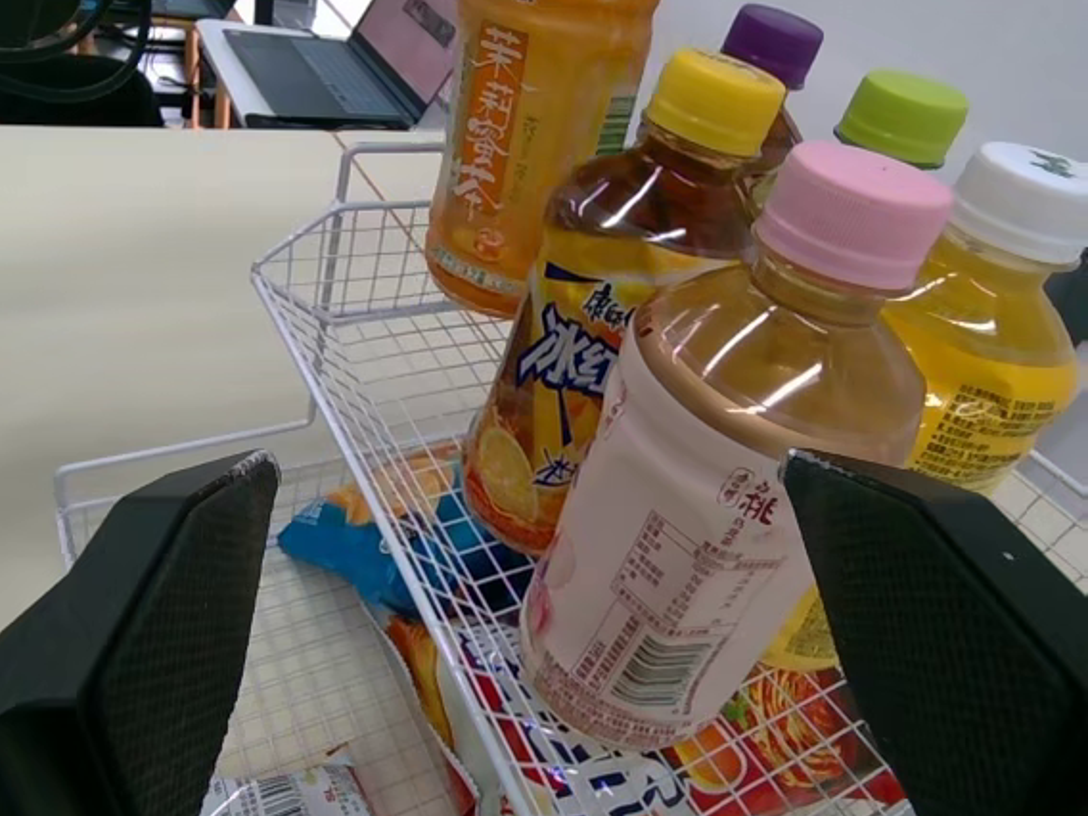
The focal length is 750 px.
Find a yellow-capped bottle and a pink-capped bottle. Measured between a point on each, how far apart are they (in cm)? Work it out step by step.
Yellow-capped bottle: at (648, 217), depth ≈ 18.3 cm
Pink-capped bottle: at (673, 573), depth ≈ 15.6 cm
Difference across the image ≈ 8.1 cm
Depth difference = 18.3 − 15.6 = 2.7 cm
Total distance = √(difference across the image² + depth difference²) = √(8.1² + 2.7²) = 8.5 cm
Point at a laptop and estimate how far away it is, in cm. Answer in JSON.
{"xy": [374, 79], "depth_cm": 123.5}
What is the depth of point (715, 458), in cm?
14.0
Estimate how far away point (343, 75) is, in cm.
122.3
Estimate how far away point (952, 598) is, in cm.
6.9
